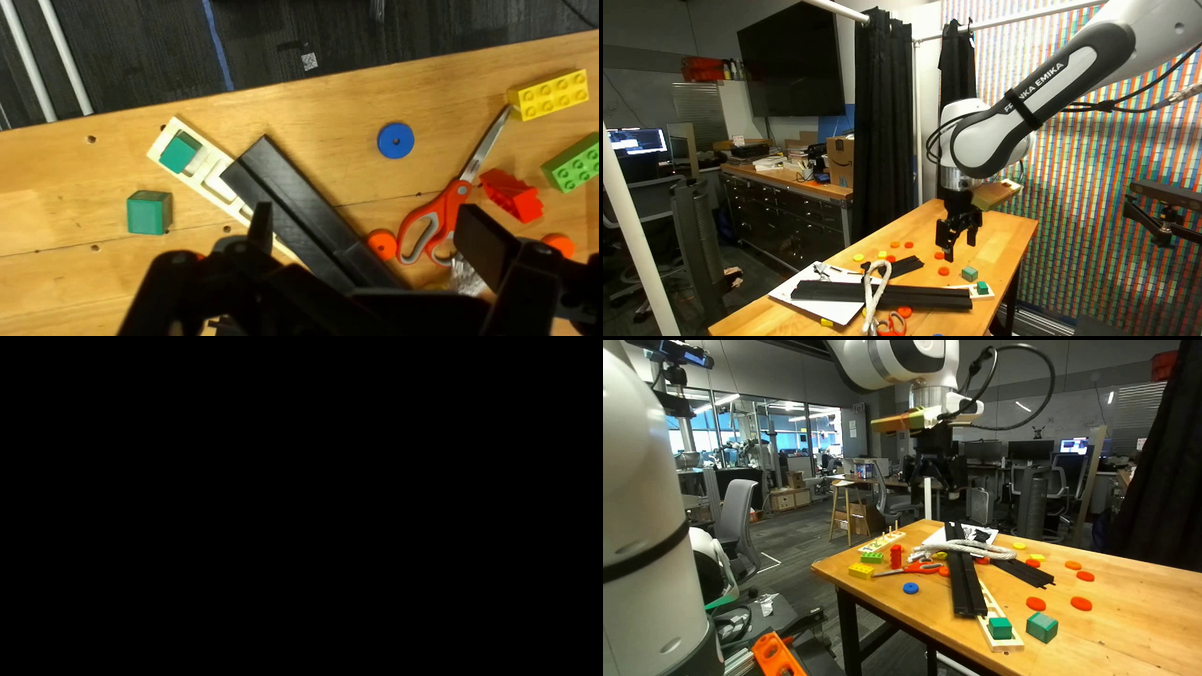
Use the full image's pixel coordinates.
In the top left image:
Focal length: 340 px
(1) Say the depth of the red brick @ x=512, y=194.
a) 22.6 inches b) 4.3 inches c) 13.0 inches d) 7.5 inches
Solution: c)
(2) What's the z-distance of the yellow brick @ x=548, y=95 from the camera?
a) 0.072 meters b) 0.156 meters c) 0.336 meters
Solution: c)
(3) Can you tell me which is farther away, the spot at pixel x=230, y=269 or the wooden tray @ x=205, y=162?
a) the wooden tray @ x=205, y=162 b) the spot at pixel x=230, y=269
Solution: a)
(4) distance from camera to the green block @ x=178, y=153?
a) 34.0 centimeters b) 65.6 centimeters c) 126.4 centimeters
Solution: a)
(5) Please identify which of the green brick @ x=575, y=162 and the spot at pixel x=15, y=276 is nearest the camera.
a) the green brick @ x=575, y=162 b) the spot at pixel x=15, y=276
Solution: a)
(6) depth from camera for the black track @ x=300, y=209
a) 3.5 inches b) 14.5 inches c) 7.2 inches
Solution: b)
